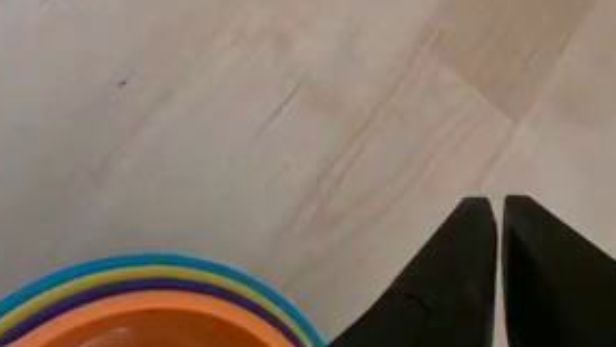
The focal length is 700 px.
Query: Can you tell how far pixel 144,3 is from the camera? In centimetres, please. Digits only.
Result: 20.5
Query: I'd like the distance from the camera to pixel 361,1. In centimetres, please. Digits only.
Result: 22.1
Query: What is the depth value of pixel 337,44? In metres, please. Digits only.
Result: 0.219
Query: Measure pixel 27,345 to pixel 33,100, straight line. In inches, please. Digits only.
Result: 3.2
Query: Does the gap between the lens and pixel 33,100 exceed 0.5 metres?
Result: no
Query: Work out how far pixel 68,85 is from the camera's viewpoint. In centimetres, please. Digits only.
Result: 19.9
